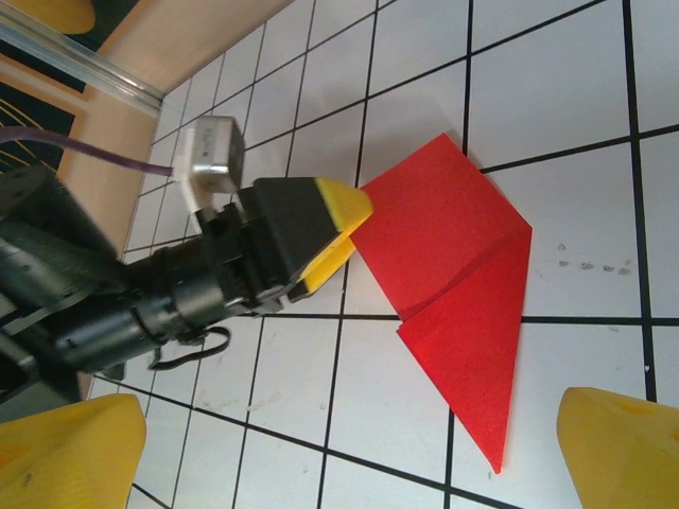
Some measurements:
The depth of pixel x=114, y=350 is 24 centimetres.
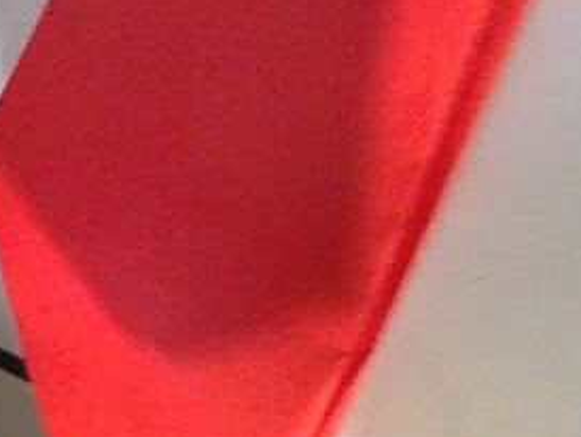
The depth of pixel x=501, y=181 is 9 centimetres.
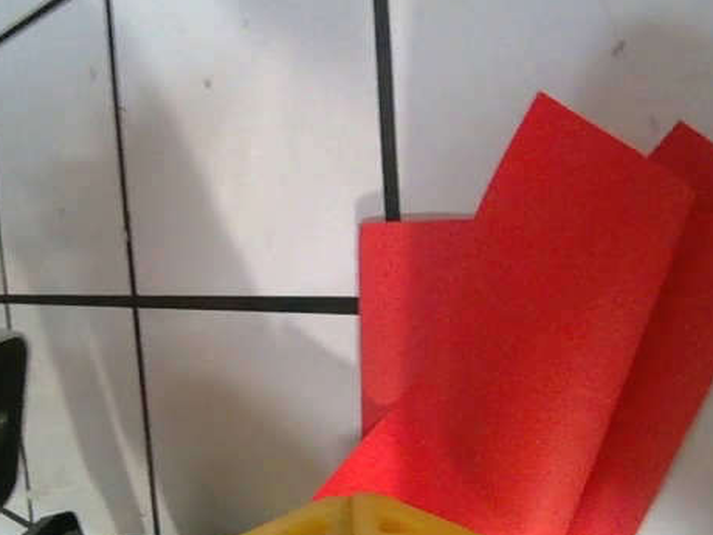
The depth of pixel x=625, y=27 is 10 centimetres.
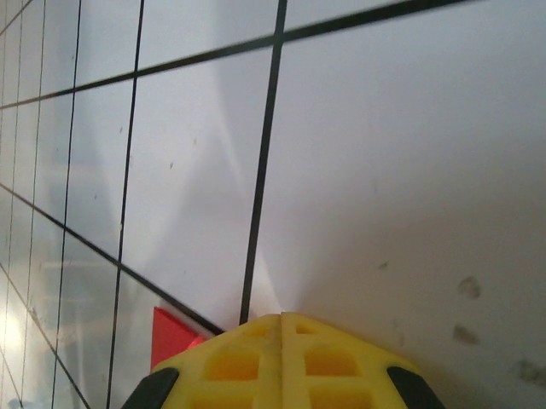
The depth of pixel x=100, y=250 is 20 centimetres.
